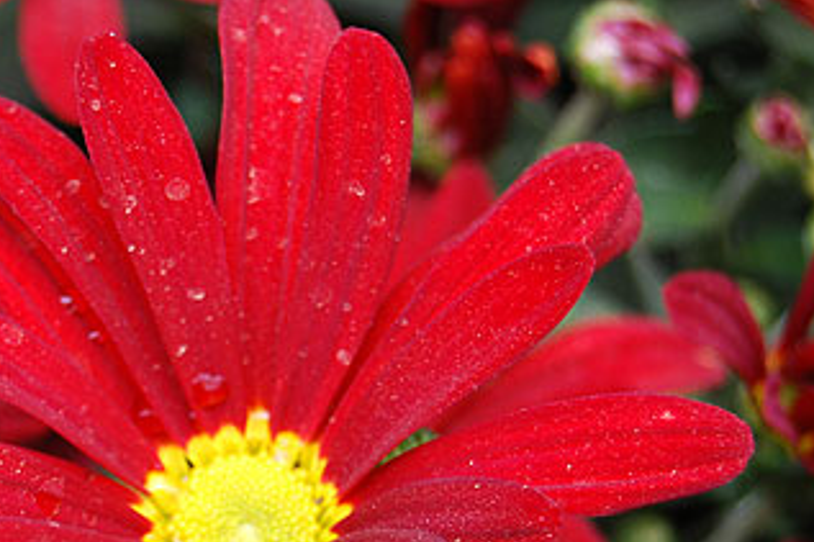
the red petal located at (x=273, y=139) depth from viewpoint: 6.7 inches.
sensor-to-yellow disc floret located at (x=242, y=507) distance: 6.9 inches.
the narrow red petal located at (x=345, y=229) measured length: 1.0 inches.
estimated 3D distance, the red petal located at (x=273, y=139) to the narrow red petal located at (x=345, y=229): 0.3 inches.
